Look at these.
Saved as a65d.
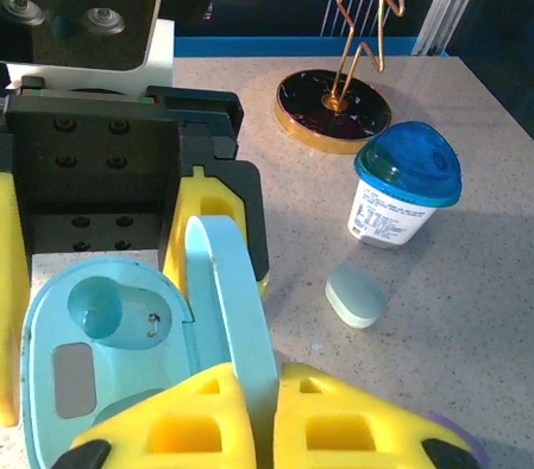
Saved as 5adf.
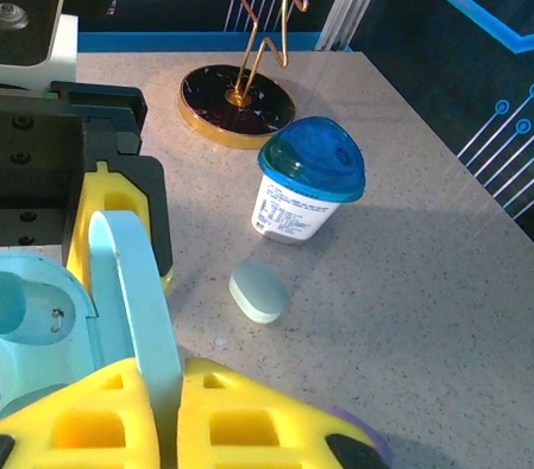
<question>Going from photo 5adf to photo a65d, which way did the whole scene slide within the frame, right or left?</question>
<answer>right</answer>
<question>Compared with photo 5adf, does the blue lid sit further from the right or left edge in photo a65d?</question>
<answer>left</answer>
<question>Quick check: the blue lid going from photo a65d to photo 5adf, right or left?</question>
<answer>left</answer>
